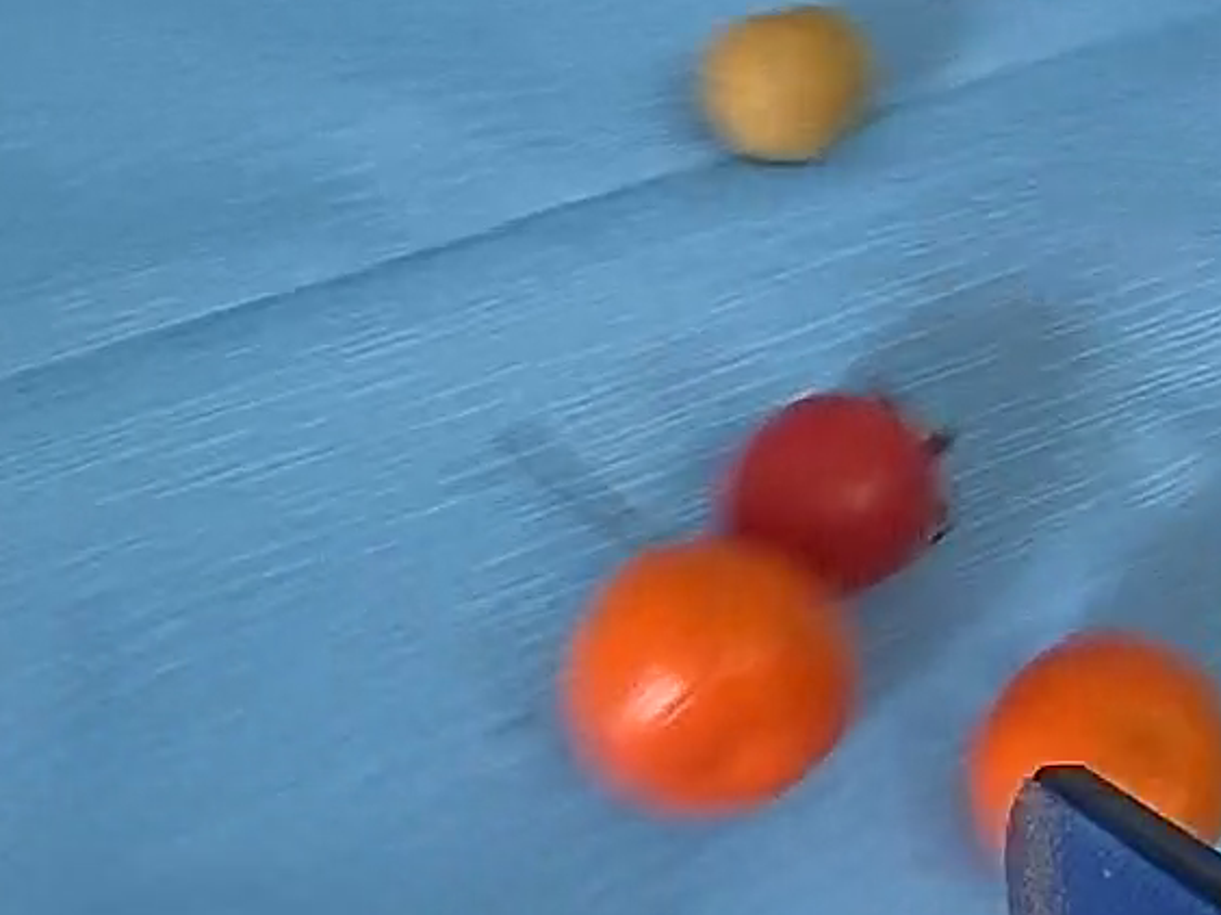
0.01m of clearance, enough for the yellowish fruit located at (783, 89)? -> Nope.
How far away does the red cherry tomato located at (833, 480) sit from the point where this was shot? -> 21.8cm.
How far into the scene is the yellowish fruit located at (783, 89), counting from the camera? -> 25.2cm.
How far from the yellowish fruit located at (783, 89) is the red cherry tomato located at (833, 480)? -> 6.9cm.
